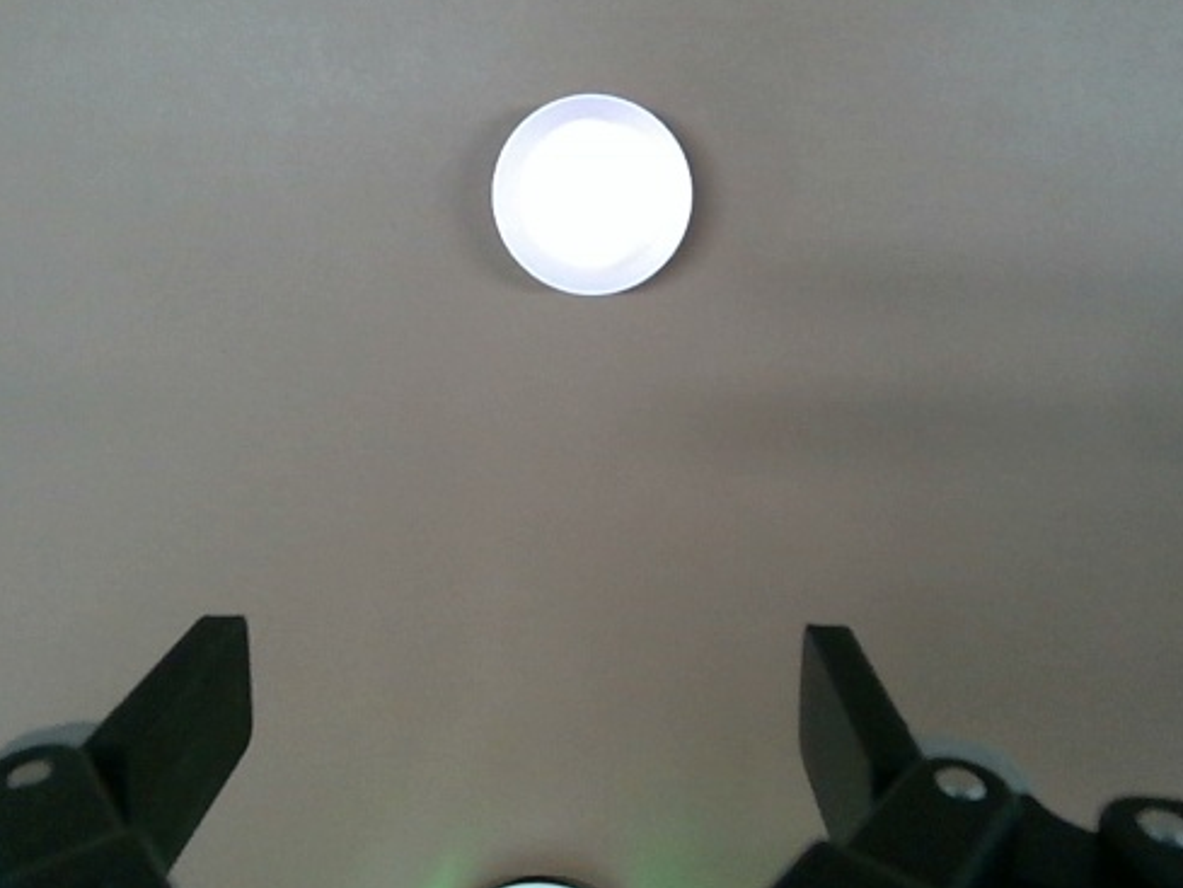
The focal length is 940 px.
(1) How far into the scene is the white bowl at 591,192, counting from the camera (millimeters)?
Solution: It's roughly 597 millimeters from the lens.
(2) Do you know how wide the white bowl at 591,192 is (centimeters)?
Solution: About 12.5 centimeters.
